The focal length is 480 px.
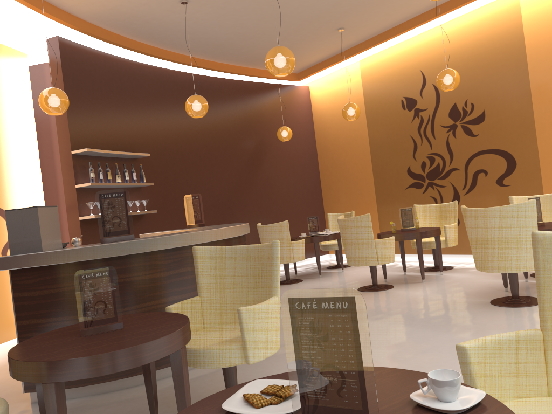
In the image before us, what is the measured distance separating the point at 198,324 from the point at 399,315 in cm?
239

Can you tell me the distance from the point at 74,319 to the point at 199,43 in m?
5.43

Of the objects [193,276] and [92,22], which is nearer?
[193,276]

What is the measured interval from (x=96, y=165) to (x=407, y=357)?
4.94 m

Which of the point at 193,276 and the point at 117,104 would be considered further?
the point at 117,104

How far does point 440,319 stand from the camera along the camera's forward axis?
4.47m

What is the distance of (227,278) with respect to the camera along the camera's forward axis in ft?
10.9

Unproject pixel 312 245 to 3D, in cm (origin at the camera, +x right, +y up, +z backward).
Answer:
(79, -81, -1020)

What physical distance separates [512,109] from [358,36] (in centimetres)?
283

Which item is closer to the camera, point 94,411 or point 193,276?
point 94,411

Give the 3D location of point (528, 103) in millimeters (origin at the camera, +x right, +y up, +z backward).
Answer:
(3587, 1477, -6804)

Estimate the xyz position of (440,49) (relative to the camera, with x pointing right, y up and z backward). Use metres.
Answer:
(2.70, 2.58, -7.83)

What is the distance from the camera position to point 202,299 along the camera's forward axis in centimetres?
326

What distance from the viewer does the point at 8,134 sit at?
6.22 metres

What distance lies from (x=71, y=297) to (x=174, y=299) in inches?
29.4

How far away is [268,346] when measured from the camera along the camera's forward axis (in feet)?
9.15

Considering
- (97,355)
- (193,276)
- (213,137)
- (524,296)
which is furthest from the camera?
(213,137)

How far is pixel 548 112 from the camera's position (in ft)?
21.6

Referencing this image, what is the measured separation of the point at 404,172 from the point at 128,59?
506 cm

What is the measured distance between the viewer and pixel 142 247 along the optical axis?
142 inches

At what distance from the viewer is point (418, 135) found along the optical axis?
328 inches

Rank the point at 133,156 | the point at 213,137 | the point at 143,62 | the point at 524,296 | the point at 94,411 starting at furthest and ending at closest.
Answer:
the point at 213,137
the point at 143,62
the point at 133,156
the point at 524,296
the point at 94,411

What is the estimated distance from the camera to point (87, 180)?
6.45 metres
